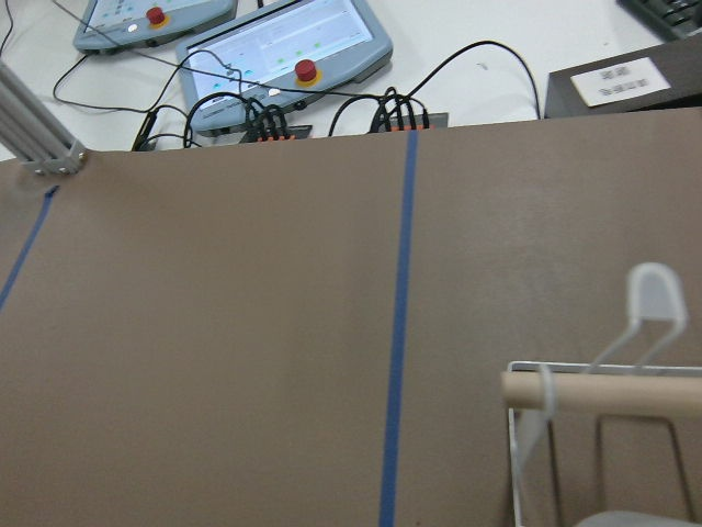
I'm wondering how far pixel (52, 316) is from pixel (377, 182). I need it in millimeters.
330 mm
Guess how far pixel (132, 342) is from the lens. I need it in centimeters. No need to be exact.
44 cm
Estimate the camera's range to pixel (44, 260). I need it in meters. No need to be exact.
0.51 m
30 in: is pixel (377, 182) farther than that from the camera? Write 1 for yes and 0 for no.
0
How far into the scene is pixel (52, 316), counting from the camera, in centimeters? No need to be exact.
48 cm
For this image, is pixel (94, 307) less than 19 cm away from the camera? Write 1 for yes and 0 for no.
0
